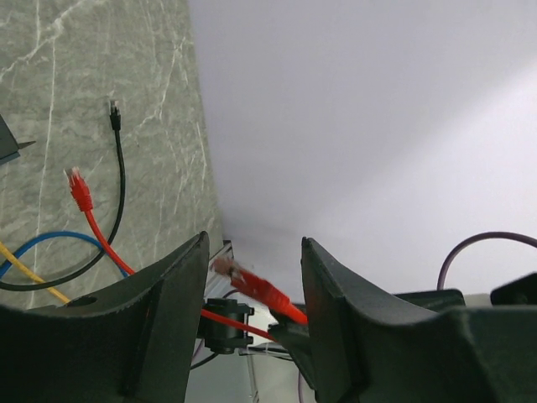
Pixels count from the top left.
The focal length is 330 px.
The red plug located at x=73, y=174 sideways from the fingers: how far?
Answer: Left: 24.2 cm
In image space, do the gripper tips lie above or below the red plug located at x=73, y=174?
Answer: Below
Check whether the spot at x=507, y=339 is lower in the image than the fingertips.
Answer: Yes
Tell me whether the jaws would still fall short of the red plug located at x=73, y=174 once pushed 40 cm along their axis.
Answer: No
